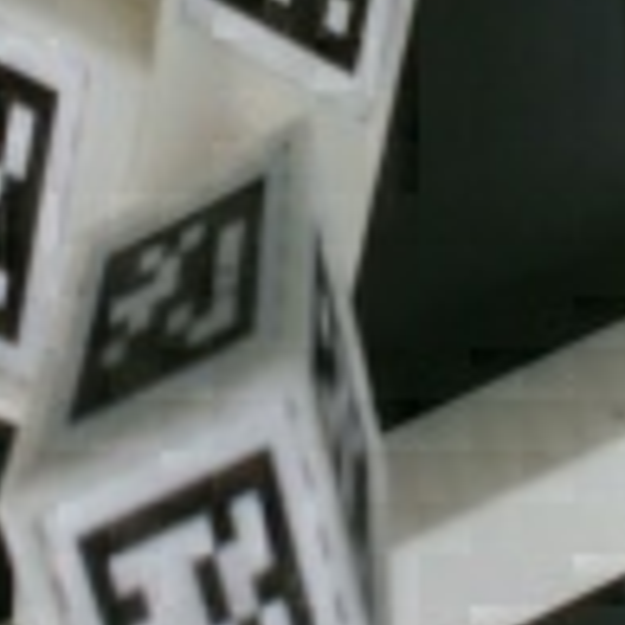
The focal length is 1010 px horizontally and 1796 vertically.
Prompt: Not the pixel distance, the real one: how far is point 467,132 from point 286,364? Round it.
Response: 16 centimeters

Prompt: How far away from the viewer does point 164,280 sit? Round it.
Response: 11 centimeters

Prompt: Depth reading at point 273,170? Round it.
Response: 11 centimeters

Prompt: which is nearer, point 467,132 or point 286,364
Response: Point 286,364

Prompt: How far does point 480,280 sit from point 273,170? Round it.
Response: 15 centimeters

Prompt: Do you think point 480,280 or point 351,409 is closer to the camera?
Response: Point 351,409

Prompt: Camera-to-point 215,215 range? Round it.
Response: 11 centimeters

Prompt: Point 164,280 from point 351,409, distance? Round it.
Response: 2 centimeters

